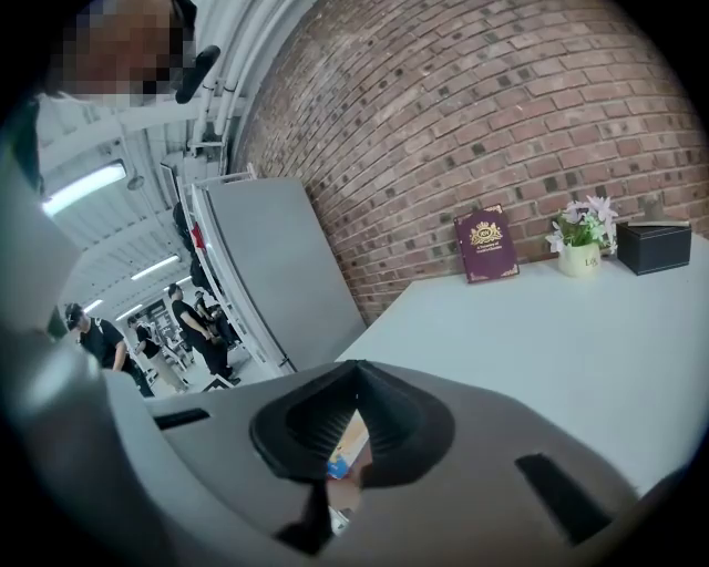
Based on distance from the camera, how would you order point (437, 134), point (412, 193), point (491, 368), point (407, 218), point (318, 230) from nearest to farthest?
point (491, 368), point (437, 134), point (412, 193), point (407, 218), point (318, 230)

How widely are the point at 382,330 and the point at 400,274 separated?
14.44 inches

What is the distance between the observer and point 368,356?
0.398 meters

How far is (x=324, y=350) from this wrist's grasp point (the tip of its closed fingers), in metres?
0.770

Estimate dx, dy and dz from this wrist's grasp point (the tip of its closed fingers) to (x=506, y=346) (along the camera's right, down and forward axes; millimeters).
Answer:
(280, 72, 123)

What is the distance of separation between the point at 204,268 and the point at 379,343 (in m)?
1.134

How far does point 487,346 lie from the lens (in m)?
0.256

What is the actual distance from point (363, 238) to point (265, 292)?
1.725ft

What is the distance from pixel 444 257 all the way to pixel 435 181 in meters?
0.289

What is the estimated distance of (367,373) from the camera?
90mm

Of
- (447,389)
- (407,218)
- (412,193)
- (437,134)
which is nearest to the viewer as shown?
(447,389)

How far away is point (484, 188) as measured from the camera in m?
0.420

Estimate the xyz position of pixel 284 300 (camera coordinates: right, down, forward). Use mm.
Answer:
(-318, 101, 695)

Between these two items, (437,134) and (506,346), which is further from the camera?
(437,134)

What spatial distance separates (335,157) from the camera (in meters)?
0.715

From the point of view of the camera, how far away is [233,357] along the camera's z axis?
2636 mm

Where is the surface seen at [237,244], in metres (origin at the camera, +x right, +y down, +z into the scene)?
(-0.480, -0.135, 0.584)

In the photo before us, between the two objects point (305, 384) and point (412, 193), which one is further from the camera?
point (412, 193)

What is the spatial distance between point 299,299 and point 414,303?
0.504m

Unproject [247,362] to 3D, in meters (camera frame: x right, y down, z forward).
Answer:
(-1.862, 1.457, 2.372)

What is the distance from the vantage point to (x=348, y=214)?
823 millimetres

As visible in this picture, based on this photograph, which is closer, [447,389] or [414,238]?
[447,389]

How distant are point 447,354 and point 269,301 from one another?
654 millimetres

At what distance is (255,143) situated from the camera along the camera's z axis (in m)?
1.079

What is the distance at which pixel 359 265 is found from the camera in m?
0.926

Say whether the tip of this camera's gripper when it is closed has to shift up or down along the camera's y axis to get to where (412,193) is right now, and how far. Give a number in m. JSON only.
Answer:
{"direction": "up", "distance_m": 0.378}

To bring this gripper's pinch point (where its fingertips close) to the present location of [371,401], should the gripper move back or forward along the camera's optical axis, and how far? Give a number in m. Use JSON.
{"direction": "back", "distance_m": 0.022}
